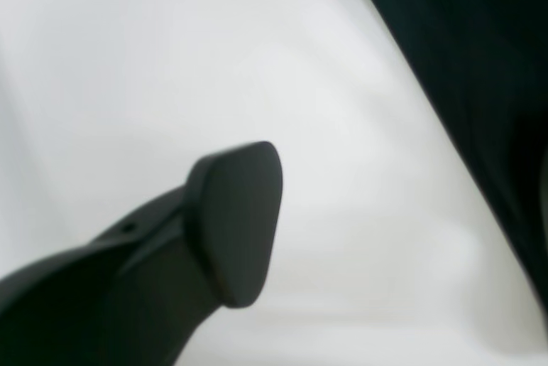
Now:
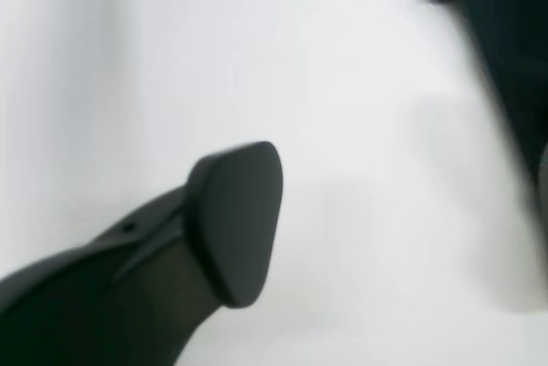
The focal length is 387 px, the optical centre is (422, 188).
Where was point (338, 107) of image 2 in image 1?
[276, 112]
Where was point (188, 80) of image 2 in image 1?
[103, 85]
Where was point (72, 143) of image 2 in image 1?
out of view
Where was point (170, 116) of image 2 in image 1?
[95, 129]
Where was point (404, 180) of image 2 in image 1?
[366, 197]
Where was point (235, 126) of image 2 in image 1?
[166, 138]
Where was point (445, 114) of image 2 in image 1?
[404, 116]
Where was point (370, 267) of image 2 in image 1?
[342, 294]
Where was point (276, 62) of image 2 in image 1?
[195, 57]
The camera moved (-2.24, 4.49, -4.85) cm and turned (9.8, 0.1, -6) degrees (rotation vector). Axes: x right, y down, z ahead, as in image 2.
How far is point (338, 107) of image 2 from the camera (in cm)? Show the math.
In image 1: (276, 112)
Lens distortion: small
With the camera's turn undone = (276, 112) rotated by (-9.8, -0.1, 6) degrees = (284, 165)
Disparity in y = 165 - 107 = 58 px
Pixels from centre = 165 - 188 = -23 px
Depth = (focal length * move down - pixels from centre * move ahead) / disparity = (387 * 4.49 - (-23) * (-4.85)) / 58 = (1737.63 - 111.55) / 58 = 1626.08 / 58 = 28.0 cm
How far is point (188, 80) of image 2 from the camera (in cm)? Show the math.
In image 1: (103, 85)
Lens distortion: small
With the camera's turn undone = (103, 85) rotated by (-9.8, -0.1, 6) degrees = (122, 122)
Disparity in x = 122 - 188 = -66 px
Pixels from centre = 122 - 422 = -300 px
Depth = (focal length * move right - pixels from centre * move ahead) / disparity = (387 * (-2.24) - (-300) * (-4.85)) / (-66) = (-866.88 - 1455) / (-66) = -2321.88 / (-66) = 35.2 cm
